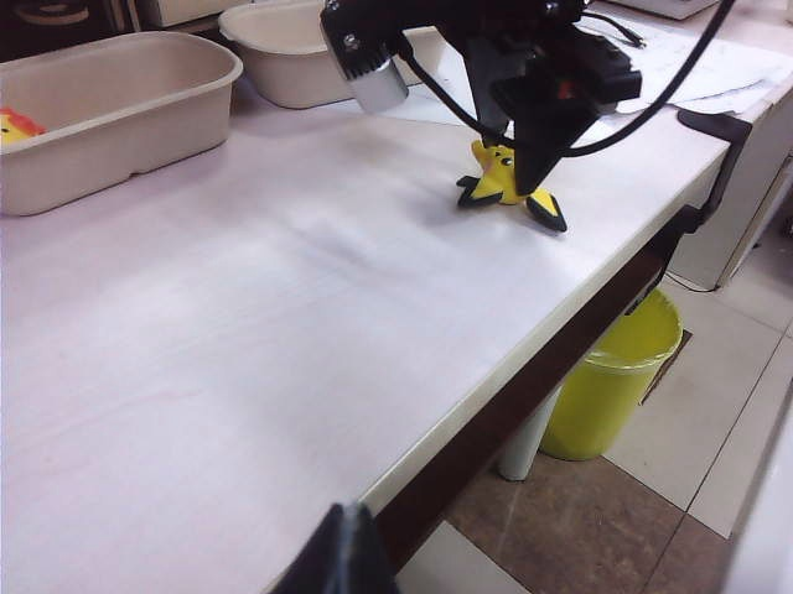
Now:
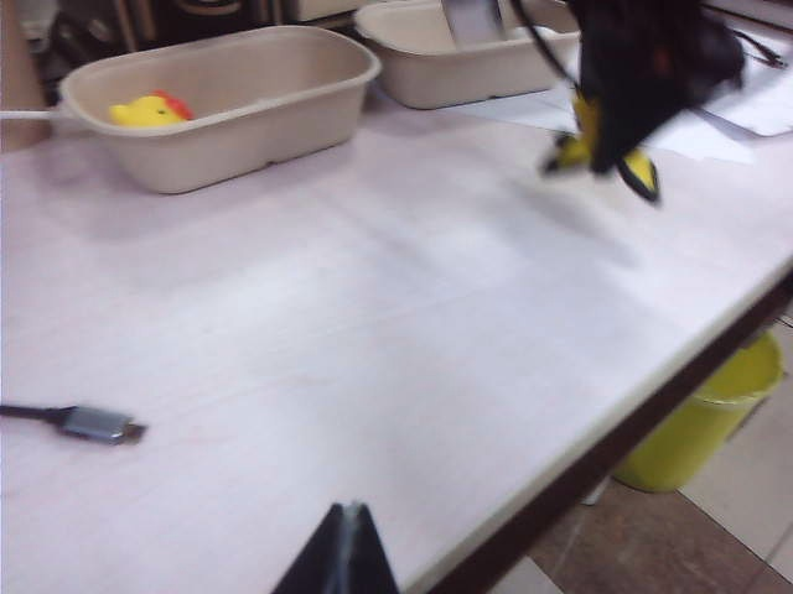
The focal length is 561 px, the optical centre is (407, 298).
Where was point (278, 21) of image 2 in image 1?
[136, 28]
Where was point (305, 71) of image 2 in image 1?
[170, 76]
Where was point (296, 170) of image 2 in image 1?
[165, 179]
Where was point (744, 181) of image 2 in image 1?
[606, 157]
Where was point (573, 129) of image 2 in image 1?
[451, 120]
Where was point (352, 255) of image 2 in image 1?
[226, 261]
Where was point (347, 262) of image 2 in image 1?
[221, 270]
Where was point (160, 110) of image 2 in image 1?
[4, 128]
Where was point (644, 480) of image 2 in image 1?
[570, 450]
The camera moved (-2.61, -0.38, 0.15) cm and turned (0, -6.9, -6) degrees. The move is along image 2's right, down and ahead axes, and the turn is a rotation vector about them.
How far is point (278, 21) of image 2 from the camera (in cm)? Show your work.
Match in image 1: (136, 28)
Lens distortion: small
Without the rotation = (136, 28) rotated by (0, 6.9, 6) degrees = (243, 18)
Parallax in x = 243 - 278 = -35 px
Pixels from centre = 243 - 407 = -164 px
Depth = (focal length * move right - pixels from centre * move ahead) / parallax = (561 * (-2.61) - (-164) * 0.15) / (-35) = (-1464.21 - (-24.6)) / (-35) = -1439.61 / (-35) = 41.1 cm
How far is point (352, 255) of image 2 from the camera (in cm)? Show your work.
Match in image 1: (226, 261)
Lens distortion: small
Without the rotation = (226, 261) rotated by (0, 6.9, 6) degrees = (303, 247)
Parallax in x = 303 - 352 = -49 px
Pixels from centre = 303 - 407 = -104 px
Depth = (focal length * move right - pixels from centre * move ahead) / parallax = (561 * (-2.61) - (-104) * 0.15) / (-49) = (-1464.21 - (-15.6)) / (-49) = -1448.61 / (-49) = 29.6 cm
